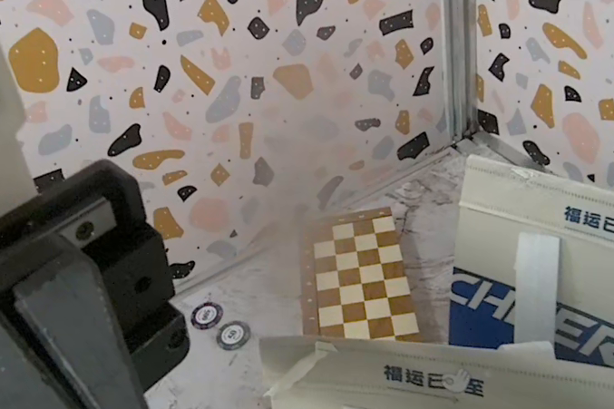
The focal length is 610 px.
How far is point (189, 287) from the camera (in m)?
0.826
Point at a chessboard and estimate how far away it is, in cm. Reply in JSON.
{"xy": [359, 302], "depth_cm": 66.6}
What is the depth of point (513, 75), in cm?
81.4
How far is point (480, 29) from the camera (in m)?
0.838
